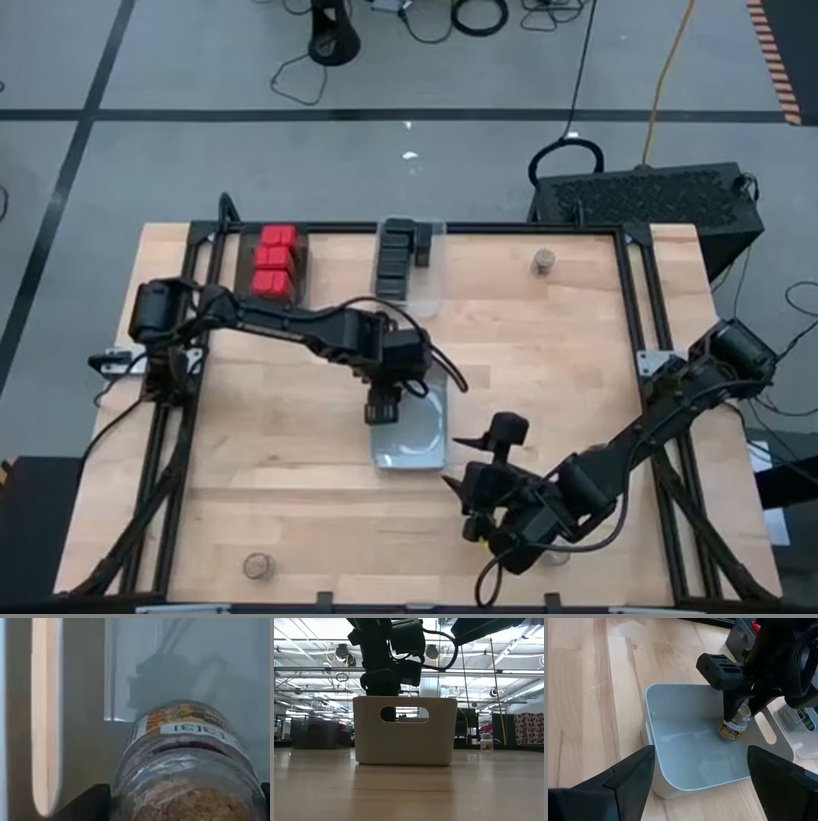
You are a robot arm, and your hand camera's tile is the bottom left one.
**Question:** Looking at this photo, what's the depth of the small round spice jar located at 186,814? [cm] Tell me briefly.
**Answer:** Depth: 8.4 cm.

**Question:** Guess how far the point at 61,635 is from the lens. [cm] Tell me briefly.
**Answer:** Approximately 15.4 cm.

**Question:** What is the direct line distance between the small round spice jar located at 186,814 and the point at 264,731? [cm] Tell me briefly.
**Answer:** Around 7.8 cm.

